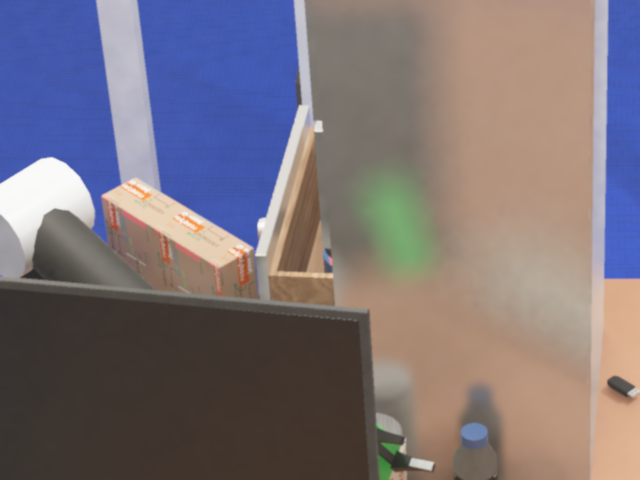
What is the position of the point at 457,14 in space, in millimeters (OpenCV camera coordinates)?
(138, -226, 2251)

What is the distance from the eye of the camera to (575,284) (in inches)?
95.45

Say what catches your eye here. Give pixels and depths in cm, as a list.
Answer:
- plug [623, 386]: 275.8 cm

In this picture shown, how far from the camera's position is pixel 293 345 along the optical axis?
84.67 inches

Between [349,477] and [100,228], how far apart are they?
252.4 cm

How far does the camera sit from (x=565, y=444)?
255.8cm

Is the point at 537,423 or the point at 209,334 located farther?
the point at 537,423

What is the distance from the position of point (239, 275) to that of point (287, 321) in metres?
0.422

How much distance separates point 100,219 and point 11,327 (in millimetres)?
2513

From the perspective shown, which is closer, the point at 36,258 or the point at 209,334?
the point at 209,334

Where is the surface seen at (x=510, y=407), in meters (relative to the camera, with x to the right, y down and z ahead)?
(0.216, 0.190, 2.539)

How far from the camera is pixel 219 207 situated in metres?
4.733

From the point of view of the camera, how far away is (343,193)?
2.400 m

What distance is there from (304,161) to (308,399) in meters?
0.554

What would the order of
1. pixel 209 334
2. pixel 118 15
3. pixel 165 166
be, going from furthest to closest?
1. pixel 165 166
2. pixel 118 15
3. pixel 209 334

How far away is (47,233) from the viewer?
8.317 feet

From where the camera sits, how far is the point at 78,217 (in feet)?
8.460

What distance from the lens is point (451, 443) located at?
2583 millimetres
